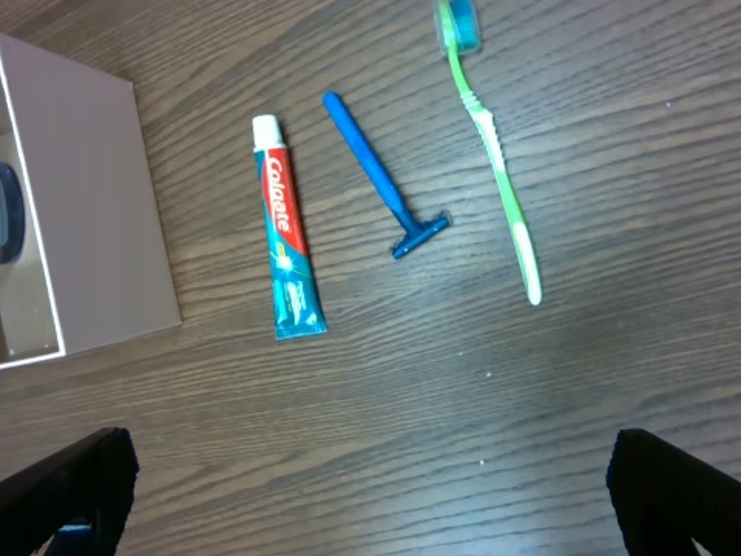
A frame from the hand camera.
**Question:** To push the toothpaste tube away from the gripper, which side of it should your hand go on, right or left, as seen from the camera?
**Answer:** Right.

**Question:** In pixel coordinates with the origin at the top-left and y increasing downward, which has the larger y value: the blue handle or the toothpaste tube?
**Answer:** The toothpaste tube.

